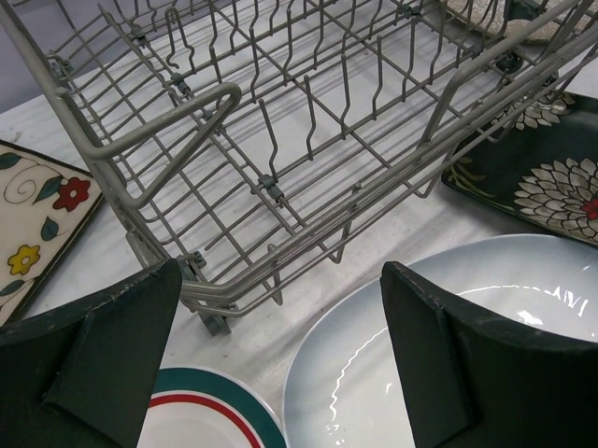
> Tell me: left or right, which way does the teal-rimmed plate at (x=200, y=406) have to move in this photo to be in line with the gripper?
right
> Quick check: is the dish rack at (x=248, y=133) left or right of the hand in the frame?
left
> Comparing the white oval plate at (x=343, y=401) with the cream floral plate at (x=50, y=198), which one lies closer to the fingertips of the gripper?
the white oval plate
